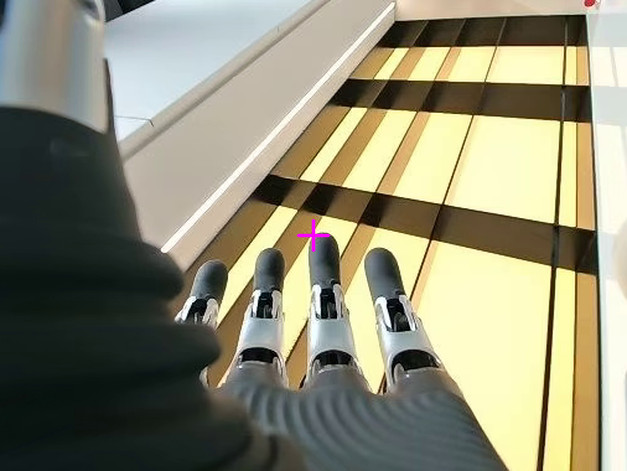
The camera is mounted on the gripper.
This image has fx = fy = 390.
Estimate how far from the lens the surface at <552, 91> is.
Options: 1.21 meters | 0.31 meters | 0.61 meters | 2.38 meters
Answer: 1.21 meters
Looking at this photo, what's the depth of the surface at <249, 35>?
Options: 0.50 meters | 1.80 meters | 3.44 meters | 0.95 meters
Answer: 0.95 meters
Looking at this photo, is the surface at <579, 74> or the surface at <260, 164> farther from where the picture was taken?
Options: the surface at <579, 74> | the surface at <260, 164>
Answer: the surface at <579, 74>
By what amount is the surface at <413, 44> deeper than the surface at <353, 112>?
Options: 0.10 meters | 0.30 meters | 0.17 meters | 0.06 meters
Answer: 0.30 meters
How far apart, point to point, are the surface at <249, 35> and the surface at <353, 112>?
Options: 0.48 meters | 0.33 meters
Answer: 0.48 meters
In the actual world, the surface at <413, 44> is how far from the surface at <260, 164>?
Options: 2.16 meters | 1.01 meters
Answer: 1.01 meters
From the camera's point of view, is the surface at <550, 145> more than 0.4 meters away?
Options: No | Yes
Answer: Yes
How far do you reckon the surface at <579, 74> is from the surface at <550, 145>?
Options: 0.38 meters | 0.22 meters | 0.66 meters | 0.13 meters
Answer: 0.38 meters
